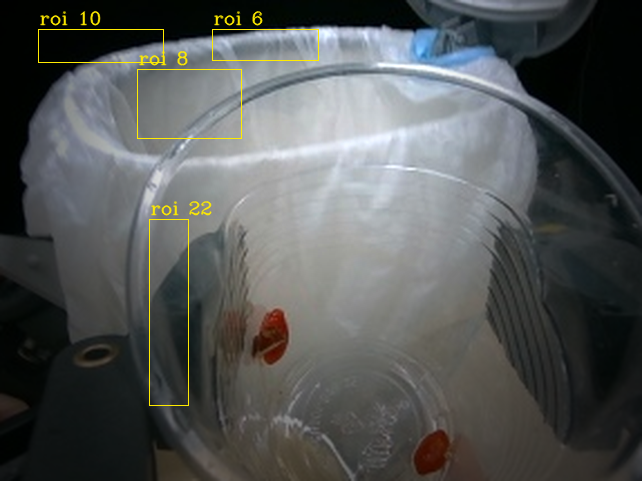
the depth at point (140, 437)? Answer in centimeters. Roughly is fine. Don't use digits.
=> six centimetres
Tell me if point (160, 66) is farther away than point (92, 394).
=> yes
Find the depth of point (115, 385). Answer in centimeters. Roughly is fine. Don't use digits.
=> seven centimetres
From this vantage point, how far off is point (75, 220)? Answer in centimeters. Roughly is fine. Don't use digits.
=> eighteen centimetres
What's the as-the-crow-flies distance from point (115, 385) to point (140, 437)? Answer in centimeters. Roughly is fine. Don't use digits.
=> one centimetre
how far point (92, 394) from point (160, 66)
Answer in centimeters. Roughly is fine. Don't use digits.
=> twenty-seven centimetres
